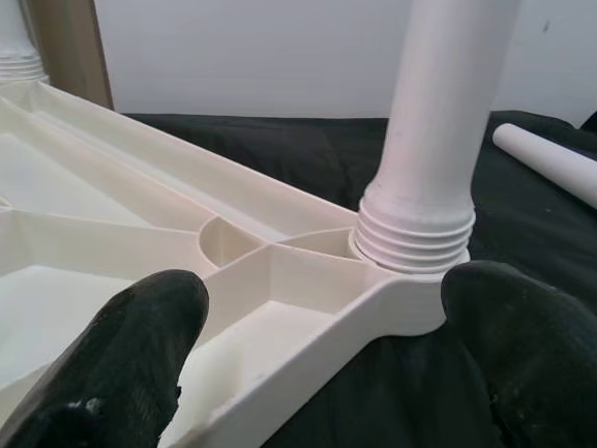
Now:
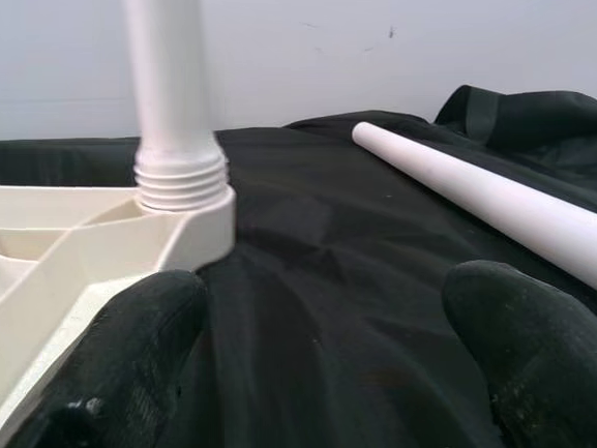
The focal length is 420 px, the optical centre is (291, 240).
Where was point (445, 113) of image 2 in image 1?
[595, 119]
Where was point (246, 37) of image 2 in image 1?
[391, 29]
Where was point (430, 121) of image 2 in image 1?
[577, 126]
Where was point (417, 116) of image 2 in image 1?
[562, 120]
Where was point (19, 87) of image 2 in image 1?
[175, 68]
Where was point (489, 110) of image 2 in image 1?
out of view
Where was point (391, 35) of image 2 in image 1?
[547, 30]
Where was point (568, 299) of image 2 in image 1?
on the gripper
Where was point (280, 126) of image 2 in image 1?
hidden
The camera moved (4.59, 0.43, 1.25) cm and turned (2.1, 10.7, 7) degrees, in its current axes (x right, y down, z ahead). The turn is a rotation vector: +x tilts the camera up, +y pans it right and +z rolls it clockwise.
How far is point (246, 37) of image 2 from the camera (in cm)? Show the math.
In image 1: (391, 29)
Lens distortion: small
Without the rotation = (391, 29) rotated by (-2.1, -10.7, -7) degrees = (286, 47)
Shift in x = 286 - 246 = 40 px
Pixels from centre = 286 - 291 = -5 px
Depth = (focal length × move right - pixels from centre × move ahead) / shift = (420 × 4.59 - (-5) × 1.25) / 40 = (1927.8 - (-6.25)) / 40 = 1934.05 / 40 = 48.4 cm
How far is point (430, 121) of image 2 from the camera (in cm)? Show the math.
In image 1: (577, 126)
Lens distortion: small
Without the rotation = (577, 126) rotated by (-2.1, -10.7, -7) degrees = (459, 126)
Shift in x = 459 - 430 = 29 px
Pixels from centre = 459 - 291 = 168 px
Depth = (focal length × move right - pixels from centre × move ahead) / shift = (420 × 4.59 - 168 × 1.25) / 29 = (1927.8 - 210) / 29 = 1717.8 / 29 = 59.2 cm
